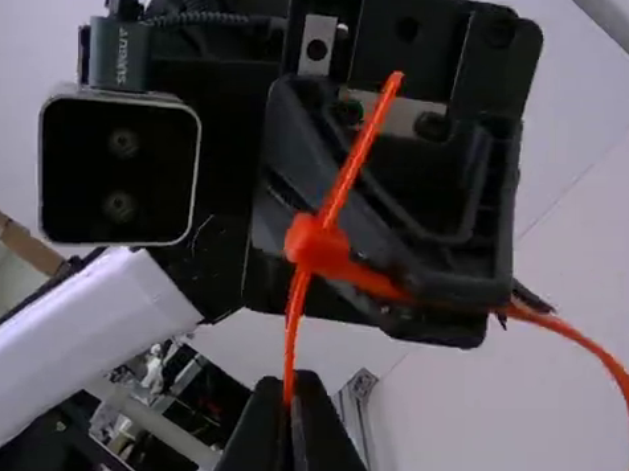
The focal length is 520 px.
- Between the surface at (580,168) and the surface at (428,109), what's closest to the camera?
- The surface at (428,109).
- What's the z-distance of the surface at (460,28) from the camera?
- 5.5 inches.
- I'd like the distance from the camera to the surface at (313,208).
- 4.5 inches.
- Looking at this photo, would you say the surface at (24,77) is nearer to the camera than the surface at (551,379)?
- Nope.
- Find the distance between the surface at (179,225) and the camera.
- 6.0 inches.
